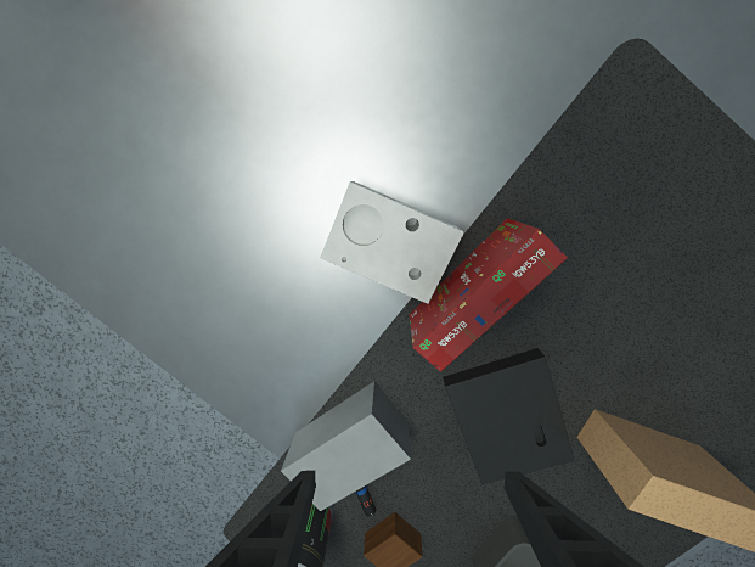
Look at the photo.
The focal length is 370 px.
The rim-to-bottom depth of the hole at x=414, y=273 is 0.7in.
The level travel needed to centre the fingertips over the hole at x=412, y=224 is 2.5in.
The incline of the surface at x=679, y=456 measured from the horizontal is 90°.
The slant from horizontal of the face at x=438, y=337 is 1°.
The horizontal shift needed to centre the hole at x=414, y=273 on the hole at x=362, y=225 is 2.4in.
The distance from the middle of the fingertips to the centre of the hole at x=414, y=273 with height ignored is 1.0in.
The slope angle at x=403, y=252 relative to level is 0°.
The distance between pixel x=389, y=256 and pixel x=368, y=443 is 6.9in.
